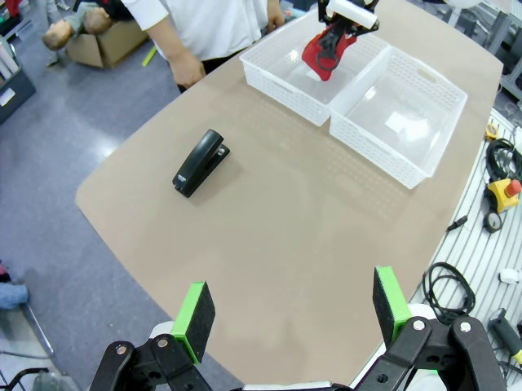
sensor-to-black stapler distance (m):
0.487
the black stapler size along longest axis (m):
0.116
